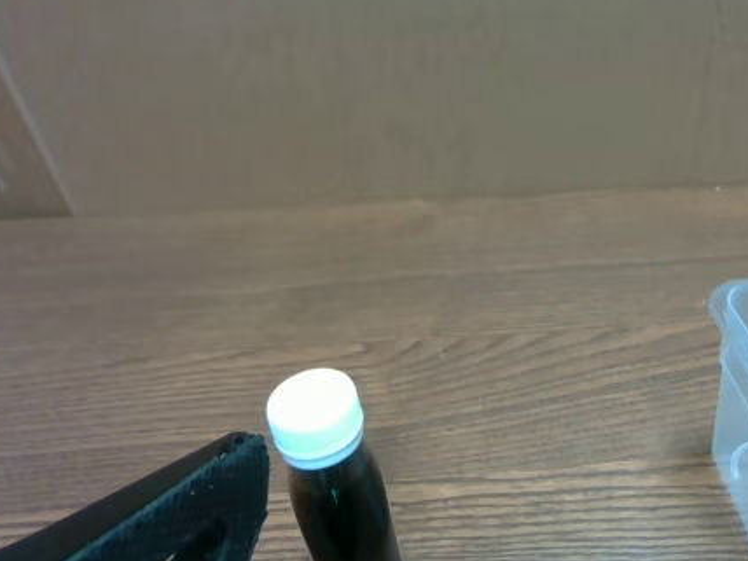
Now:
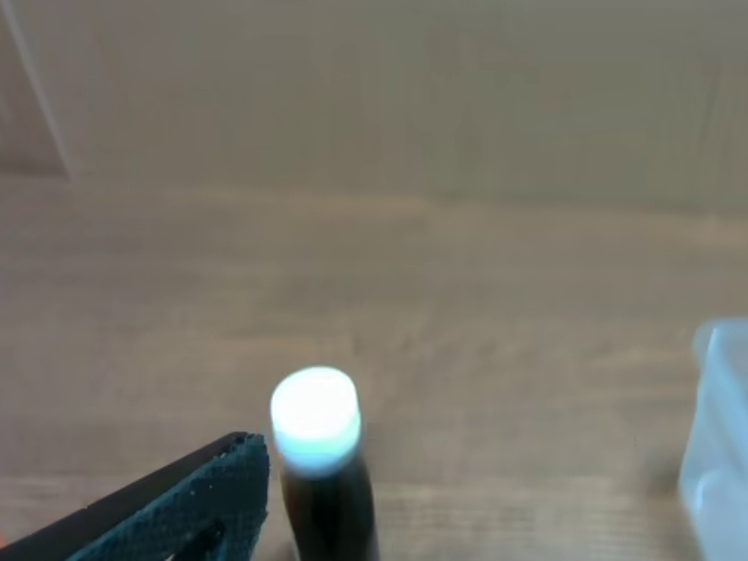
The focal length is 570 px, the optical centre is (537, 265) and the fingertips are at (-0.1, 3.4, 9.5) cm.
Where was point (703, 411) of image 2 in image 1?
[728, 379]
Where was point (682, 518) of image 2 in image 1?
[719, 493]
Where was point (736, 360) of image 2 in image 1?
out of view
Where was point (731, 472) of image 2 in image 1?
out of view
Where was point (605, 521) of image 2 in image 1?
[637, 505]
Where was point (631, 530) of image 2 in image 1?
[666, 512]
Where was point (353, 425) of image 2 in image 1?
[356, 420]
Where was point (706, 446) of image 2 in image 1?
[736, 414]
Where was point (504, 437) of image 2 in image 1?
[524, 427]
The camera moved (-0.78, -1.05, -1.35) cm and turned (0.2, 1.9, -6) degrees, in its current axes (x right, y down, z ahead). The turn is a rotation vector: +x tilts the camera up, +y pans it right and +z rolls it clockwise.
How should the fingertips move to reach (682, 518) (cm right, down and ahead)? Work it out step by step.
In image 1: (719, 493)
Lens distortion: small
With the camera's turn undone = (719, 493) rotated by (-0.2, -1.9, 6) degrees = (674, 510)
Parallax in x = 674 − 682 = -8 px, too small to triangulate
Depth by eye ≈ 30.3 cm
Right of the camera = (x − centre x) × depth ÷ focal length = (682 − 537) × 30.3 ÷ 570 = 7.7 cm
Down from the camera = (y − centre y) × depth ÷ focal length = (518 − 265) × 30.3 ÷ 570 = 13.4 cm
Offset = (right, down, depth) − fingertips = (7.7, 13.4, 30.3) − (-0.1, 3.4, 9.5) = (7.8, 10.0, 20.8) cm
Would closing now pinch that exact spot? no
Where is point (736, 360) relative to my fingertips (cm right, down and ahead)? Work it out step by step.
In image 1: out of view, so can't triangulate
Depth by eye ≈ 29.3 cm
Right of the camera = (x − centre x) × depth ÷ focal length = (736 − 537) × 29.3 ÷ 570 = 10.2 cm
Down from the camera = (y − centre y) × depth ÷ focal length = (360 − 265) × 29.3 ÷ 570 = 4.9 cm
Offset = (right, down, depth) − fingertips = (10.2, 4.9, 29.3) − (-0.1, 3.4, 9.5) = (10.3, 1.5, 19.8) cm
Would closing now pinch that exact spot? no
